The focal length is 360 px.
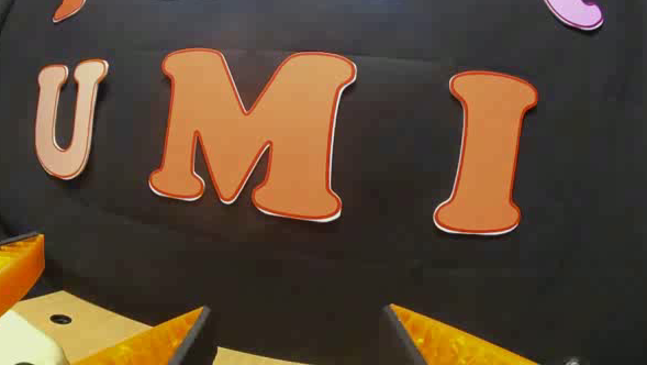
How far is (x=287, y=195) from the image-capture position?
1.878ft

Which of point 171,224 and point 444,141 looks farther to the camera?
point 171,224

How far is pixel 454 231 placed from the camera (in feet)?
1.80

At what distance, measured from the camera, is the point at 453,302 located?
56.8cm

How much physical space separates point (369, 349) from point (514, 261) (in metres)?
0.33

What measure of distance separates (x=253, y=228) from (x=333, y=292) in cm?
19.1

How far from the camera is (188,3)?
0.60m

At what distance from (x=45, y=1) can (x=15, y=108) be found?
401mm

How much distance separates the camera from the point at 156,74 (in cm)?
60.6

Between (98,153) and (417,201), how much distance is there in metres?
0.64

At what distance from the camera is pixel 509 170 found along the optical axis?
526 mm

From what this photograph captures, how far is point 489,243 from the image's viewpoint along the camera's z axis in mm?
543

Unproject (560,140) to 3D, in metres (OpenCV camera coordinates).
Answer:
(0.412, -0.072, 0.507)

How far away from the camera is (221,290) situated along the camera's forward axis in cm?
63.1

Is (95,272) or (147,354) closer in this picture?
(147,354)

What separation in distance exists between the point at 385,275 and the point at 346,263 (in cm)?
7.0

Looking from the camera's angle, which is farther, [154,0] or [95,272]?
[95,272]

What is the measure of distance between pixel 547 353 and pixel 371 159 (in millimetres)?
608

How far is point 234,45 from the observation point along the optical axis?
0.58 m

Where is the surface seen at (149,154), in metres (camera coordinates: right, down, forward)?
(-0.329, -0.056, 0.614)

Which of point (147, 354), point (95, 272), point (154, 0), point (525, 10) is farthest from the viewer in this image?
point (95, 272)

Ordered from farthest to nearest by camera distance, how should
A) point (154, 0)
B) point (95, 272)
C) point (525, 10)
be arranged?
point (95, 272) > point (154, 0) > point (525, 10)

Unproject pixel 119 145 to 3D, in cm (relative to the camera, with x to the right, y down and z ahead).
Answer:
(-41.1, -7.8, 62.6)
